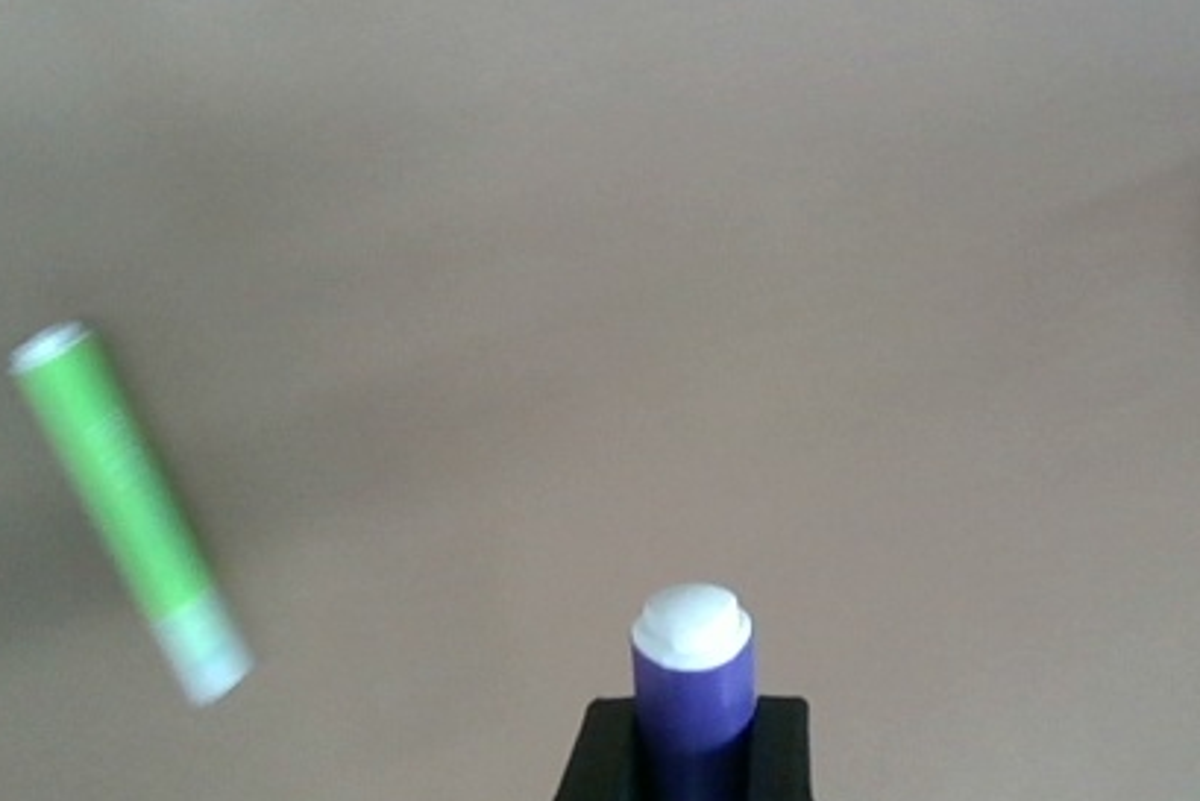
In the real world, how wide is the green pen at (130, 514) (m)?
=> 0.027 meters
